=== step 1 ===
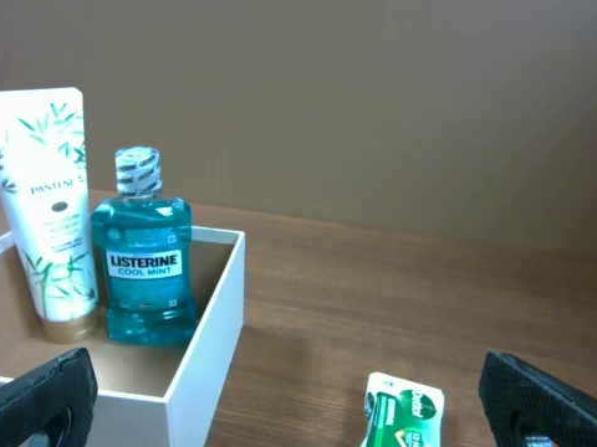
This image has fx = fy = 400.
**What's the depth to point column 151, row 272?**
Roughly 32.5 centimeters from the viewpoint.

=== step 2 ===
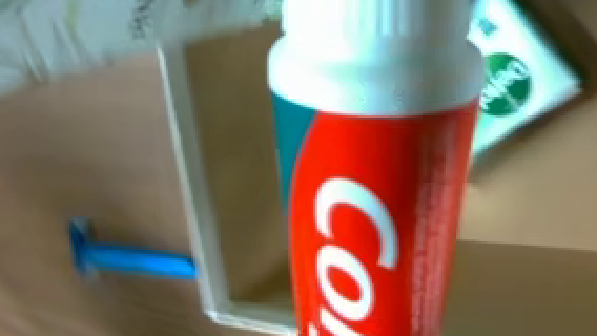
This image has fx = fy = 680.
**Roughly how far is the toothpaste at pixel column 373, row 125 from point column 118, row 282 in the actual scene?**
approx 47.2 centimeters

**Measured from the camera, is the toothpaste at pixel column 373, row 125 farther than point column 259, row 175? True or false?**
false

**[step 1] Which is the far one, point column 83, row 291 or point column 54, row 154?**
Point column 83, row 291, it's more distant.

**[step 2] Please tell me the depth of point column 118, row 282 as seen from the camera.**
Point column 118, row 282 sits about 50.7 centimeters away.

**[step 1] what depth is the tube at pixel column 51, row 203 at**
The depth is 30.2 centimeters.

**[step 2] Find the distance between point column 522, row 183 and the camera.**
31.2 centimeters, roughly.

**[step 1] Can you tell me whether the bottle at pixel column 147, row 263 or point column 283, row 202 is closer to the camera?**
The bottle at pixel column 147, row 263 sits closer.

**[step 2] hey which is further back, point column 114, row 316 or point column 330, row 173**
Point column 114, row 316 is farther.

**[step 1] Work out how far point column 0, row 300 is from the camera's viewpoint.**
I'd say 31.6 centimeters.

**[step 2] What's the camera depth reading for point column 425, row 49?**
The depth is 6.1 centimeters.

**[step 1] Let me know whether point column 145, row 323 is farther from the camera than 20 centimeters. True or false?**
true

